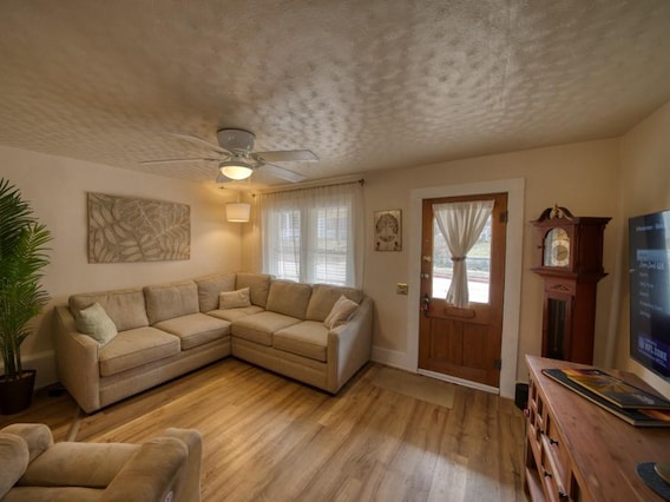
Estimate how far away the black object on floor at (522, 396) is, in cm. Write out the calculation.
Opposite edges: (522, 382), (520, 410)
Real size: about 25.0 cm
Size in the image = sqrt((522 - 520)^2 + (410 - 382)^2) = 28 px
Focal length: about 270 px
Distance = focal length * real size / size in the image = 270 * 25.0 / 28 = 241.1 cm
